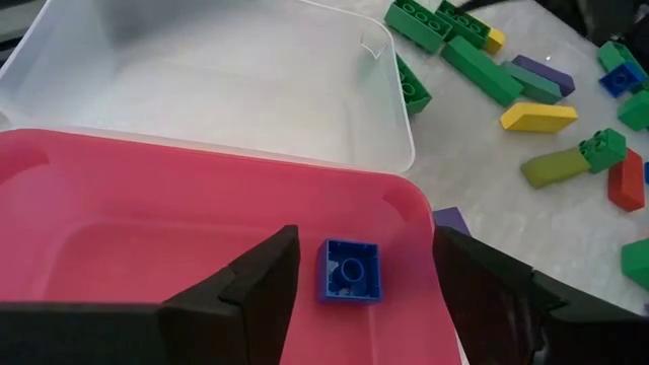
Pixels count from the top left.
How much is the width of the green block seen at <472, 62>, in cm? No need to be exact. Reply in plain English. I'd estimate 3 cm.
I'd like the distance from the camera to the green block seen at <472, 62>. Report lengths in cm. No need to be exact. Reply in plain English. It's about 34 cm away.
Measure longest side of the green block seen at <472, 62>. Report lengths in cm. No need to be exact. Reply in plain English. I make the green block seen at <472, 62> about 9 cm.
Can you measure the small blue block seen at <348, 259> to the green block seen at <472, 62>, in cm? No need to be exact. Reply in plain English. Looks like 27 cm.
